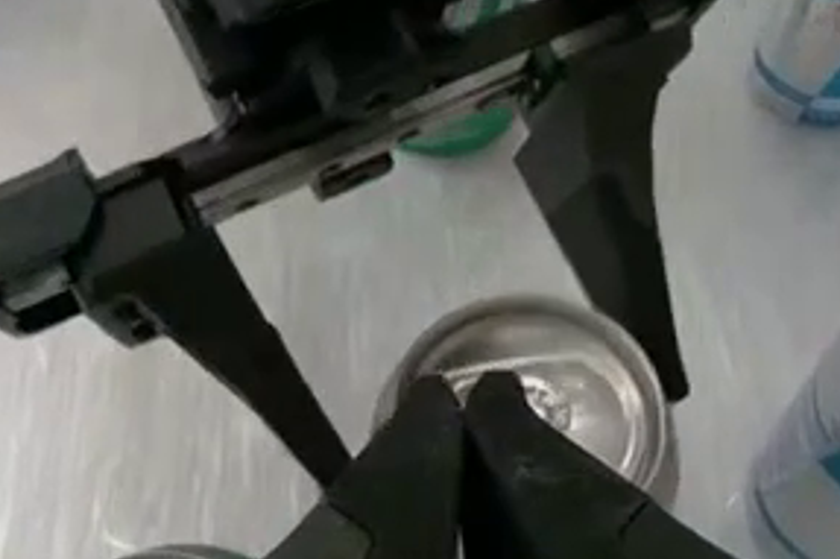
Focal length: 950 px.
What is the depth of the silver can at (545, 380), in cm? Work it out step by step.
Actual size ≈ 5.1 cm
Endpoints: (413, 348), (669, 411)
Size in pixels = √((669 - 413)² + (411 - 348)²) = 264 px
Depth = focal length × actual size / size in pixels = 950 × 5.1 / 264 = 18.4 cm
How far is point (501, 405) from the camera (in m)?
0.097
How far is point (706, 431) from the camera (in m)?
0.307
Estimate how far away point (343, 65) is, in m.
0.186
